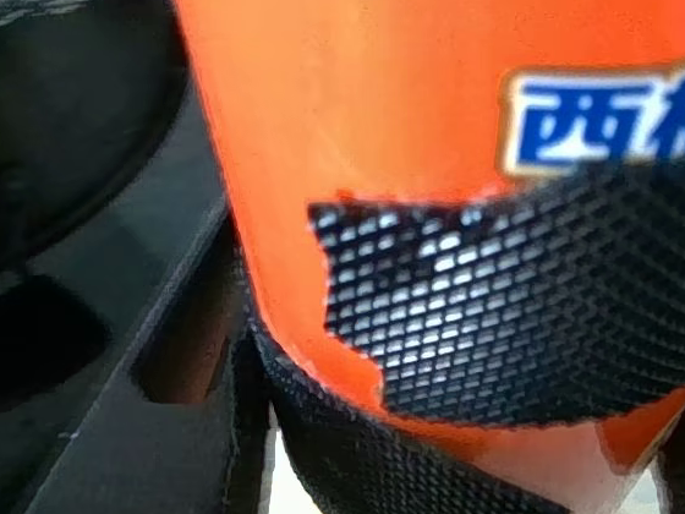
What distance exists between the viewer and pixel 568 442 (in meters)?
0.07

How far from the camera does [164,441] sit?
8.4 centimetres

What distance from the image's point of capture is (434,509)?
8.4 centimetres

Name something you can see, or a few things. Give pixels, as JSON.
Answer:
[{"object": "orange bottle", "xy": [524, 64]}]

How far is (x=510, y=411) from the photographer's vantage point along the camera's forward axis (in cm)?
6.9

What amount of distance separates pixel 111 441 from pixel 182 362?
14 millimetres

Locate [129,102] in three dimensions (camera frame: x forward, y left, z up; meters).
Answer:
(0.214, 0.057, 0.042)

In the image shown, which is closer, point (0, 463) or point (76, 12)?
point (0, 463)

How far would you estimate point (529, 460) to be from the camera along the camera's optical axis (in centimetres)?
7.6

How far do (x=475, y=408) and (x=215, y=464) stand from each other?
0.03 m

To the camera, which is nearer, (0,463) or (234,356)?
(234,356)

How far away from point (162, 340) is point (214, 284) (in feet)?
0.04

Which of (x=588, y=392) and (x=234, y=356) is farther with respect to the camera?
(x=234, y=356)

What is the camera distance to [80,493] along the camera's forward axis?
0.08m

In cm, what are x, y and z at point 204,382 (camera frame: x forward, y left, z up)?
(9.4, 1.6, -1.4)

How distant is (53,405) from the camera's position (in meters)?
0.16

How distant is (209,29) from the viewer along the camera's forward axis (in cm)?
5.6

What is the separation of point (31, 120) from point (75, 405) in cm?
8.6
